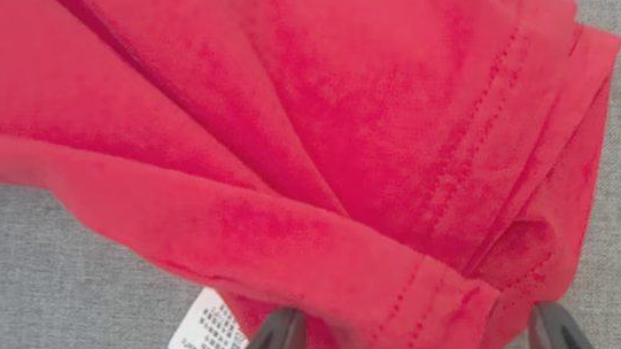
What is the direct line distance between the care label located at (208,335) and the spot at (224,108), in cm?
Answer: 6.4
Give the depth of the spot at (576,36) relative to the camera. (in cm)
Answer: 16.2
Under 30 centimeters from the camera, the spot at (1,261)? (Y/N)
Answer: Y.
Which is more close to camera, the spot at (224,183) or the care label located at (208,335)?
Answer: spot at (224,183)
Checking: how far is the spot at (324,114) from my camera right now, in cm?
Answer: 15.4
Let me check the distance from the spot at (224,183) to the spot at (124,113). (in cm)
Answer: 2.8
